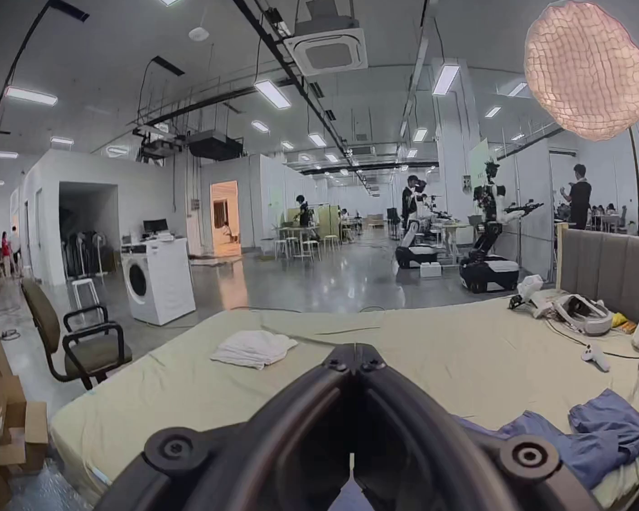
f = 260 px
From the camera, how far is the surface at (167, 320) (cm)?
239.6 cm
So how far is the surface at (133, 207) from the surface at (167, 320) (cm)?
564.1 cm
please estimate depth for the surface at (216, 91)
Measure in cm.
614.6 cm
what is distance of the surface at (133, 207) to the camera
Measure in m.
6.130 m
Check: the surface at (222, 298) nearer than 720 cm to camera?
yes
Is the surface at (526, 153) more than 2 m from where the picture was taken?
yes
